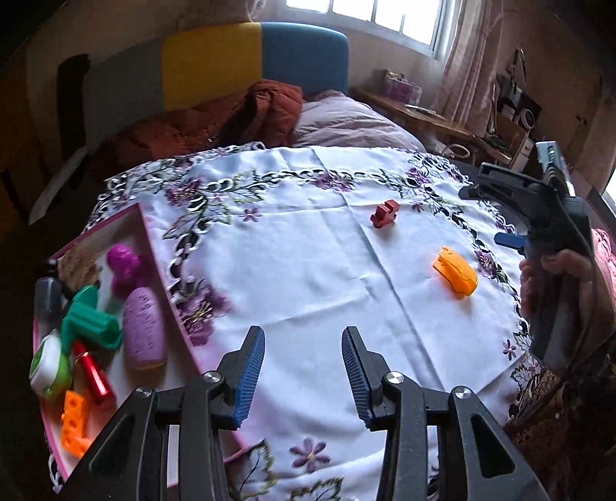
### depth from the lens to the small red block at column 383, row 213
~11.3 in

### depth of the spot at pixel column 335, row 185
~13.8 in

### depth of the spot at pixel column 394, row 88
~38.1 in

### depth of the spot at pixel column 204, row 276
~8.6 in

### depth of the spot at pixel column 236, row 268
~9.1 in

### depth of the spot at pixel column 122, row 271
~7.2 in

